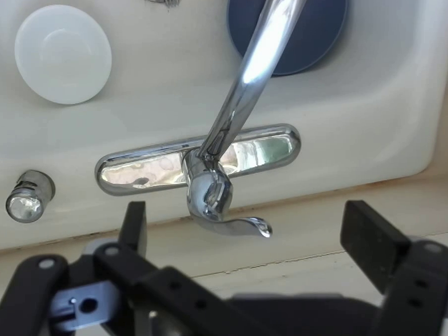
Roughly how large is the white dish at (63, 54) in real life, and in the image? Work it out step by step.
Real size ≈ 13.7 cm
Opposite edges: (30, 87), (96, 21)
Size in the image = sqrt((96 - 30)^2 + (87 - 21)^2) = 93 px
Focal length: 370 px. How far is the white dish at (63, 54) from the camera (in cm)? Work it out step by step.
Depth = focal length * real size / size in the image = 370 * 13.7 / 93 = 54.5 cm
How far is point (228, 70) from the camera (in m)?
0.574
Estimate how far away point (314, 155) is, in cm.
46.0
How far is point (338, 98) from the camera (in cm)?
44.5
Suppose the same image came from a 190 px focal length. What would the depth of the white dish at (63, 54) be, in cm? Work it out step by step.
Depth = focal length * real size / size in the image = 190 * 13.7 / 93 = 28.0 cm
